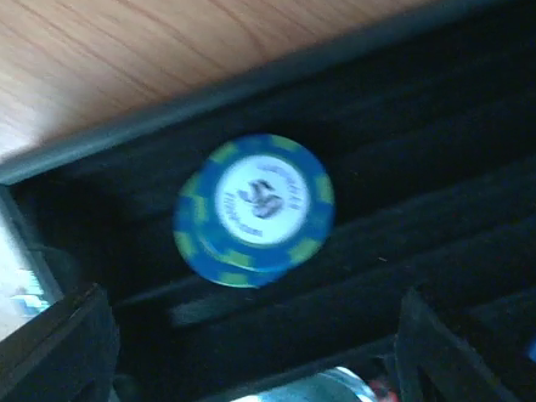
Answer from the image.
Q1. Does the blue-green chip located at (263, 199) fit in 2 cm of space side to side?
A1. no

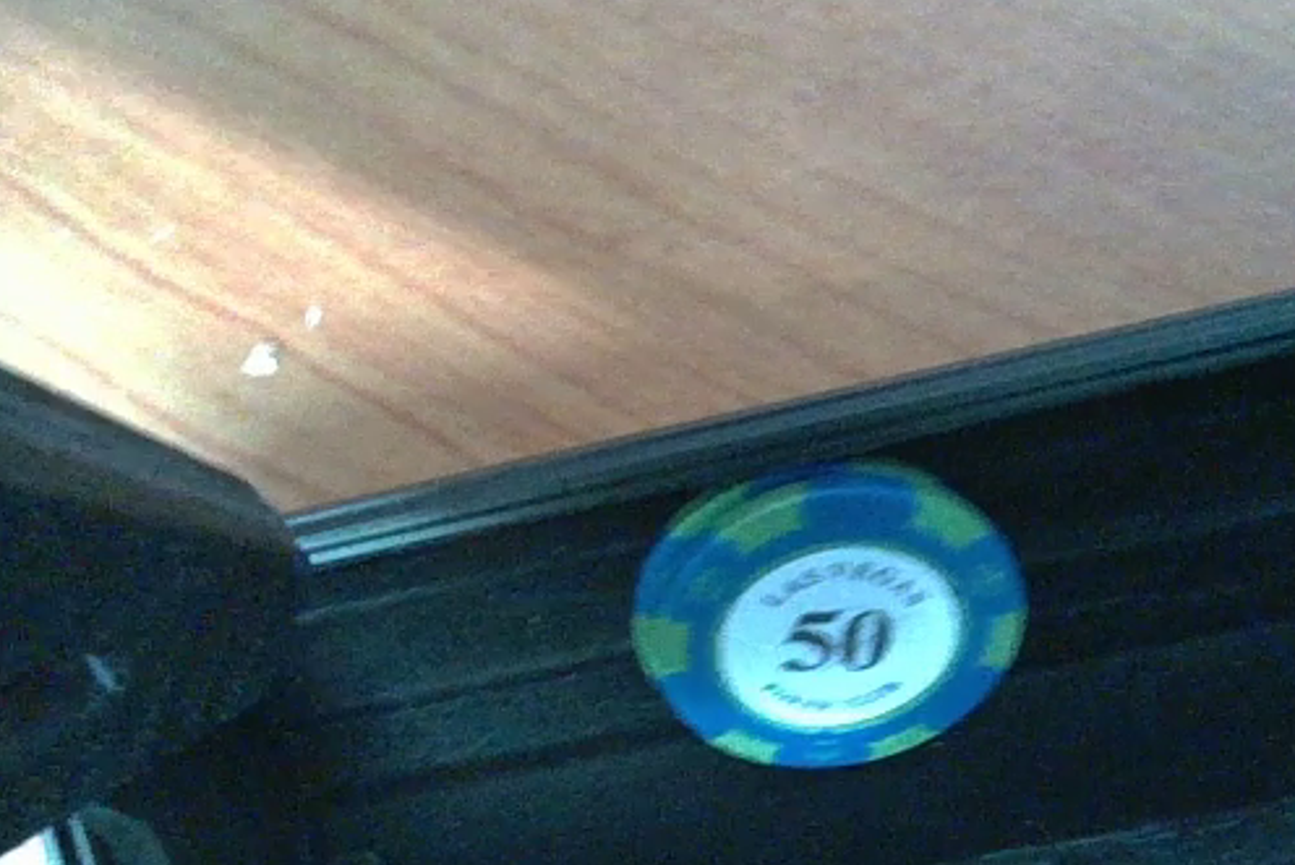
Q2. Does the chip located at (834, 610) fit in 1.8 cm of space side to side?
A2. no

